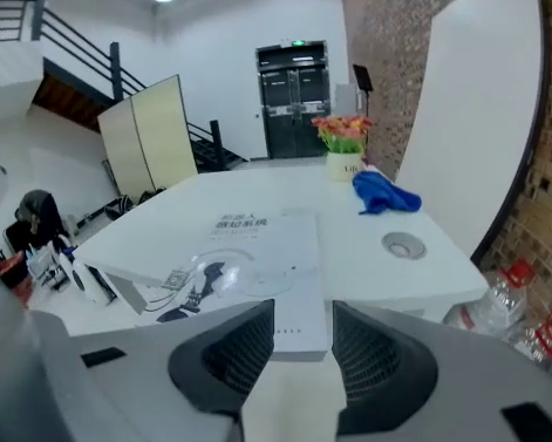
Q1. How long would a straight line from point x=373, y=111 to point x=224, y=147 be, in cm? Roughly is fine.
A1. 436 centimetres

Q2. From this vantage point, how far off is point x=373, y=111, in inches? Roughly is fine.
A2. 90 inches

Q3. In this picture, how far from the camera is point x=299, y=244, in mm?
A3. 249 millimetres

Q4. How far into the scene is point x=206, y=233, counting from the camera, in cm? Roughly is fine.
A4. 31 centimetres

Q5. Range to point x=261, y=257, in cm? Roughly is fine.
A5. 24 centimetres

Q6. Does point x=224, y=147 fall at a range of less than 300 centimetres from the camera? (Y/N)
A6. N

